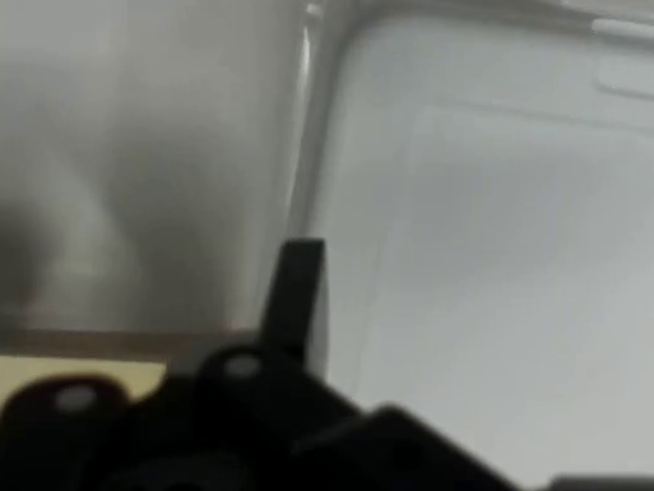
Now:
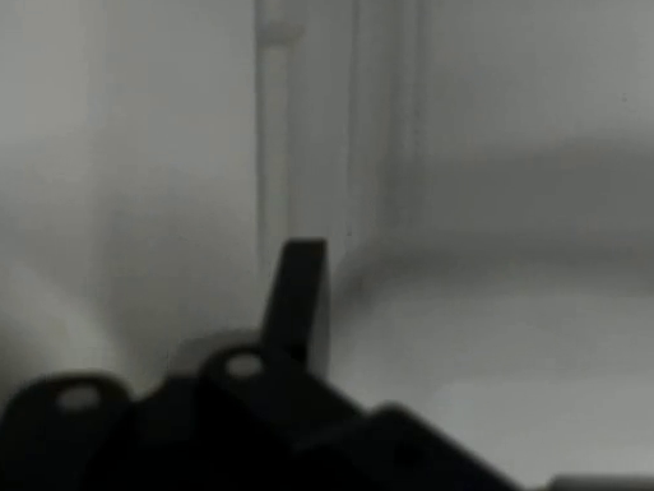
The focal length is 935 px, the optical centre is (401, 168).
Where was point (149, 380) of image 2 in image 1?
[135, 261]
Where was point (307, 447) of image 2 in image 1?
on the gripper
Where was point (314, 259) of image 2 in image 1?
on the gripper
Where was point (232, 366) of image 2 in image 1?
on the gripper
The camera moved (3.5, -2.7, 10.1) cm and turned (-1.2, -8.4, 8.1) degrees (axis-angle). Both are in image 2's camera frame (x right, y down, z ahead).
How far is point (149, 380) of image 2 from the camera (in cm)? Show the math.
Same point in image 1: (135, 261)
Lens distortion: small
With the camera's turn undone = (135, 261) rotated by (1.2, 8.4, -8.1) degrees = (292, 265)
Parallax in x = 292 − 149 = 143 px
Pixels from centre = 292 − 401 = -109 px
Depth = (focal length × move right − pixels from centre × move ahead) / parallax = (935 × 3.5 − (-109) × 10.1) / 143 = (3272.5 − (-1100.9)) / 143 = 4373.4 / 143 = 30.6 cm
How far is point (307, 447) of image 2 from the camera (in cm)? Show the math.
Same point in image 1: it moves with the camera, so can't triangulate
Depth by eye ≈ 9.3 cm
